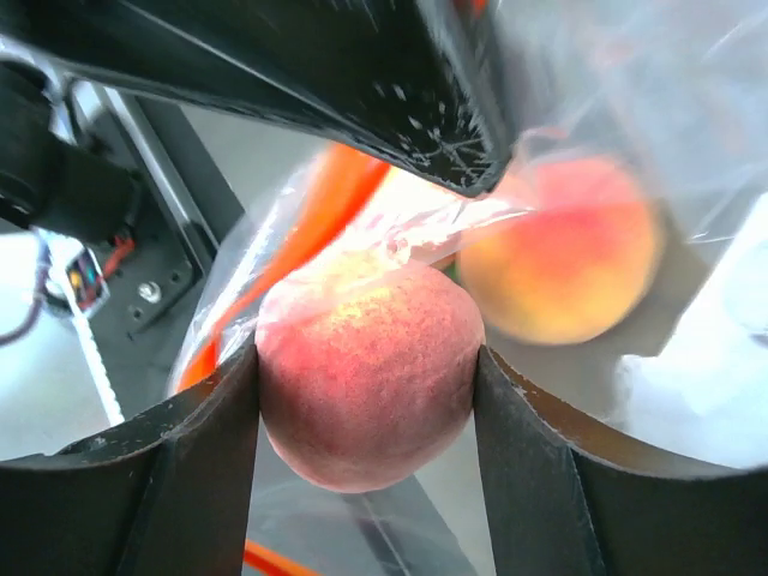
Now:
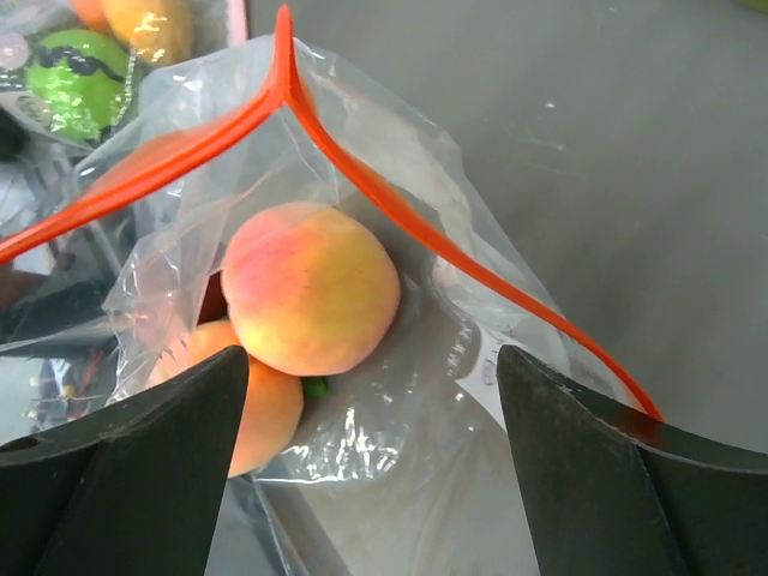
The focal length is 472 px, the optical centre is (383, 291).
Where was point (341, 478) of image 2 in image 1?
hidden
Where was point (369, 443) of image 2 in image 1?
hidden
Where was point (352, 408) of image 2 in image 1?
hidden
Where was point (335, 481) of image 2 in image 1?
hidden
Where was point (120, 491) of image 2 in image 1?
on the gripper
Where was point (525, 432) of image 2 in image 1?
on the gripper
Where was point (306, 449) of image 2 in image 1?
hidden
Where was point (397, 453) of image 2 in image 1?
hidden
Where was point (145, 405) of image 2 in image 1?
on the gripper
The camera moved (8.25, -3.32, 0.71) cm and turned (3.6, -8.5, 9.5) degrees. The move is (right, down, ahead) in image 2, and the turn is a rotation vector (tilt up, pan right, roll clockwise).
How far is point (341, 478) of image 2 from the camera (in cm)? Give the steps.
Match in image 1: hidden, so can't triangulate
Estimated depth ≈ 23.6 cm
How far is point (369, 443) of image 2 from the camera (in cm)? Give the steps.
Match in image 1: hidden, so can't triangulate
Estimated depth ≈ 23.0 cm
